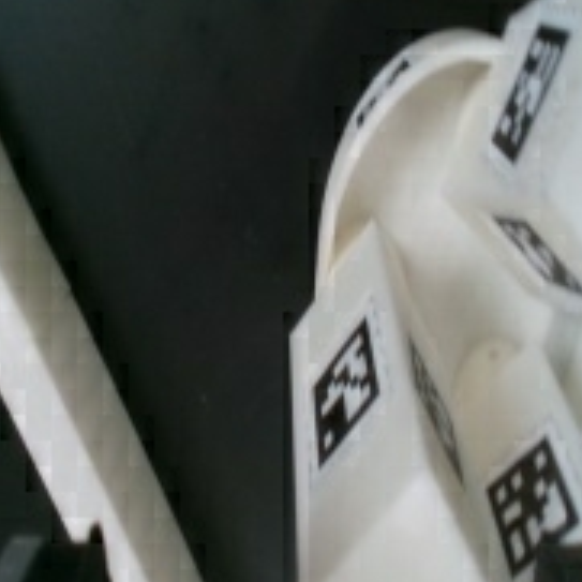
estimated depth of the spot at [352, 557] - 10.7 cm
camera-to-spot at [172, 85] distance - 19.6 cm
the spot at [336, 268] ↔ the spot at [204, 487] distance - 10.0 cm
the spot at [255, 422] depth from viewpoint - 22.0 cm
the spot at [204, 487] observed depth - 22.7 cm
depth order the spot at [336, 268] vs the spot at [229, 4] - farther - the spot at [229, 4]
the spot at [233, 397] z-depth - 21.8 cm
